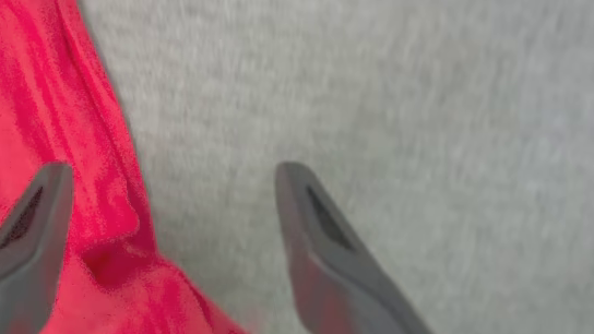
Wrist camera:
Which of these two is further from the camera: the point at x=132, y=3, the point at x=376, y=288?
the point at x=132, y=3

Guess how far the point at x=104, y=214 is from the lens. In cm, please.
~13.9 centimetres

Distance, the point at x=351, y=151 to the point at x=356, y=26 in cm?
~3.2 centimetres

Give me the direct distance from the point at x=104, y=214 to the point at x=376, y=288. In cm, please.
~8.4 centimetres

does the point at x=518, y=135 exceed 11 centimetres in distance from the camera
yes

What's the camera depth reading for the point at x=351, y=151 in cm?
~14.9 centimetres

From the camera, how far is the point at x=262, y=294 in cm?
~15.2 centimetres

How far is the point at x=356, y=26 from where the picture was taken in cm?
~14.4 centimetres

